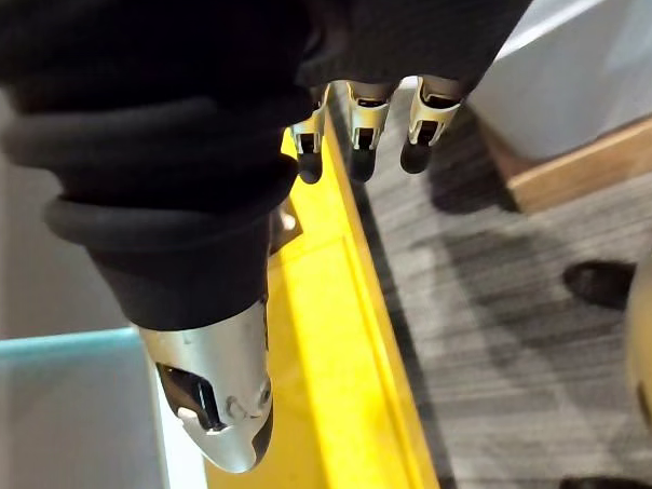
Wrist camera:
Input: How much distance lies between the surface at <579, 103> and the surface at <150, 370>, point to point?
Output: 109.7 cm
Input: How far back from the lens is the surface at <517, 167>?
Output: 42.0 cm
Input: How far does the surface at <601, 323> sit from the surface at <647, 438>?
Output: 17.2 cm
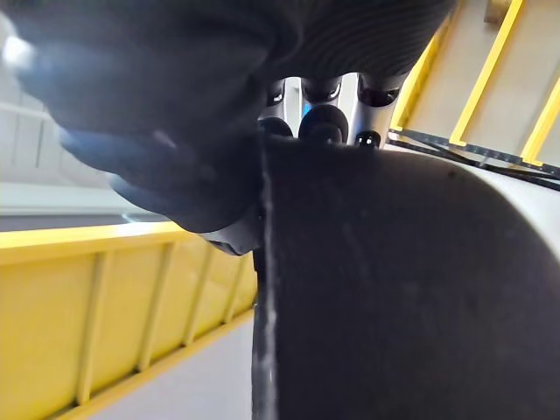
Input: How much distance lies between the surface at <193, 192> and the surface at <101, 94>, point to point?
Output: 3.0 cm
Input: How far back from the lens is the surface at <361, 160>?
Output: 6.4 cm
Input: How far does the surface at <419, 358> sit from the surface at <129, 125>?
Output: 6.1 cm
